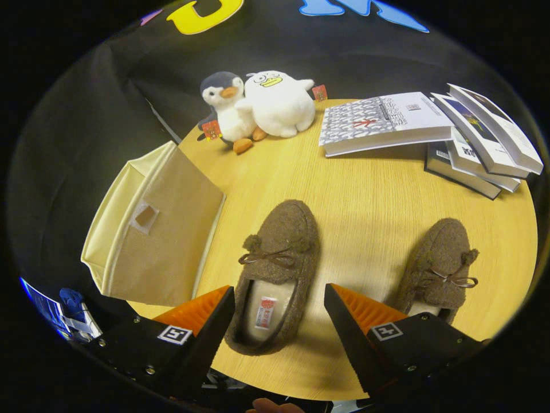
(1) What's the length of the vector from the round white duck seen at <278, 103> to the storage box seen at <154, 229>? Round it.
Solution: approx 34 centimetres
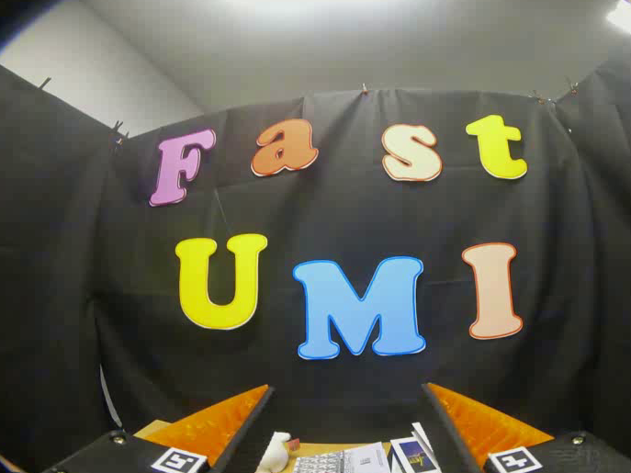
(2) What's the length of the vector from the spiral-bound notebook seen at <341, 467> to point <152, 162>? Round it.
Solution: approx 133 centimetres
